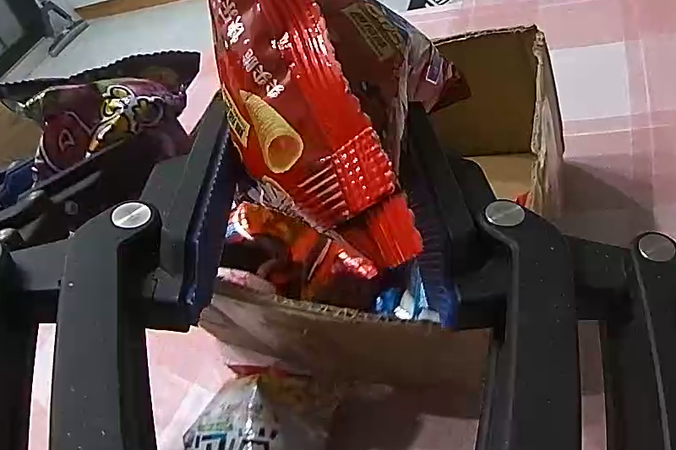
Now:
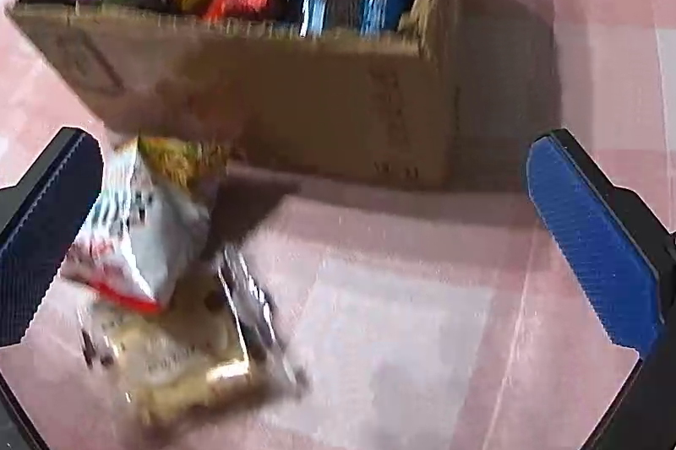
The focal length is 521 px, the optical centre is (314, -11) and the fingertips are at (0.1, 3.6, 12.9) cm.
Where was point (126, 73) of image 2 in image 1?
[243, 323]
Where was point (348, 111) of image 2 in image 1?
[469, 356]
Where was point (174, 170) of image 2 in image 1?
[293, 401]
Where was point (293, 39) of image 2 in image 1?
[412, 326]
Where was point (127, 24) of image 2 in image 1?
[245, 295]
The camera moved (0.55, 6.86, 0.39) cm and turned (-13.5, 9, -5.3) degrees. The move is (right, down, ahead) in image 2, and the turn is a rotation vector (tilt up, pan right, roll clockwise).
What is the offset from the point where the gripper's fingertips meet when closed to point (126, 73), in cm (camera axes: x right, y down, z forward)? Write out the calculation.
Same point in image 1: (243, 323)
Lens distortion: too large to triangulate
Depth by eye ≈ 24.7 cm
Right of the camera ≈ -9.5 cm
Down from the camera ≈ 4.3 cm
From the fingertips = (right, down, depth) − fingertips = (-9.5, 4.3, 24.7) − (0.1, 3.6, 12.9) = (-9.6, 0.7, 11.8) cm
Between the fingers? no
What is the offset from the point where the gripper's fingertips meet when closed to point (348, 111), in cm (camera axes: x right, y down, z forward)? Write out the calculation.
Same point in image 1: (469, 356)
Lens distortion: too large to triangulate
Depth by eye ≈ 20.9 cm
Right of the camera = (x − centre x) × depth / focal length = (348 − 314) × 20.9 / 521 = 1.4 cm
Down from the camera = (y − centre y) × depth / focal length = (111 − (-11)) × 20.9 / 521 = 4.9 cm
From the fingertips = (right, down, depth) − fingertips = (1.4, 4.9, 20.9) − (0.1, 3.6, 12.9) = (1.3, 1.3, 8.0) cm
Between the fingers? no
